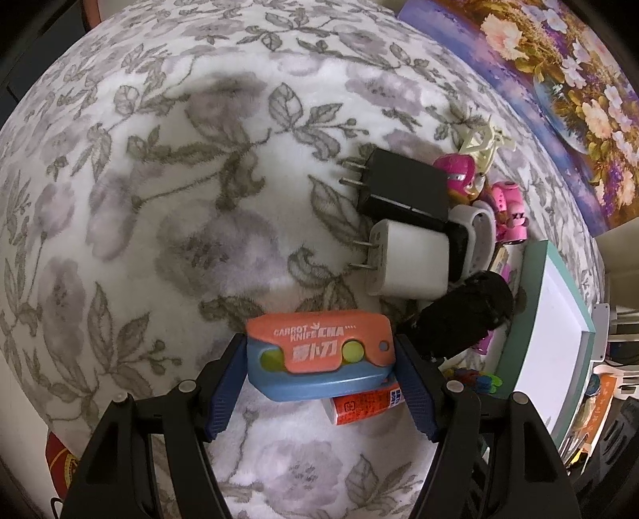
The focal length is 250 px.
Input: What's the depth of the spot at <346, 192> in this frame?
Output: 15.0 cm
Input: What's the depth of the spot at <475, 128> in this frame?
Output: 18.2 cm
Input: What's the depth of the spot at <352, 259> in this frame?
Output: 14.6 cm
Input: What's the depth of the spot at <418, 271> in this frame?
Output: 12.6 cm
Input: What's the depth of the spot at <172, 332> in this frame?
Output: 11.9 cm
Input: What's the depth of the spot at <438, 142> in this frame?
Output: 17.6 cm
